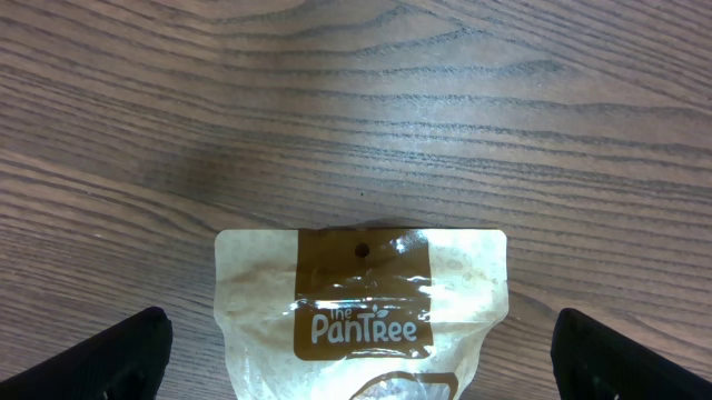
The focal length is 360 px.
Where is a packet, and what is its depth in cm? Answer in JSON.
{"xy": [359, 310], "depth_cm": 18.5}
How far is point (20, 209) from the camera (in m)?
0.183
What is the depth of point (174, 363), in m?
0.205
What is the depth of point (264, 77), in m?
0.177
